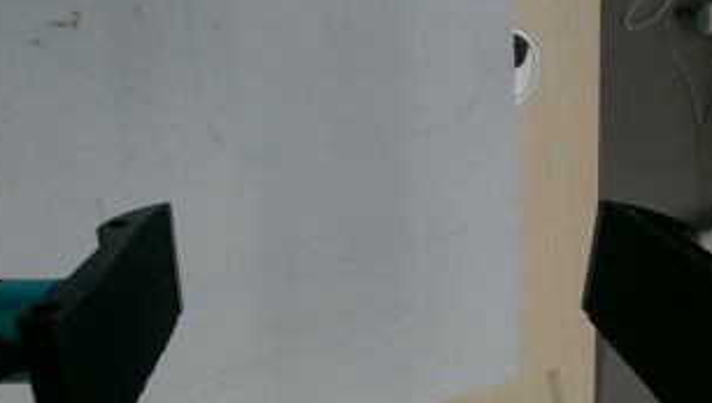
What distance separates the spot at <524, 126> from the camera?
a: 39 cm
b: 12 cm
c: 22 cm
d: 69 cm

a

What distance separates the spot at <615, 89> from the camera?
a: 82 cm
b: 130 cm

b

What distance separates the spot at <254, 236> from the camera?
a: 239 cm
b: 30 cm
c: 120 cm
d: 60 cm

b

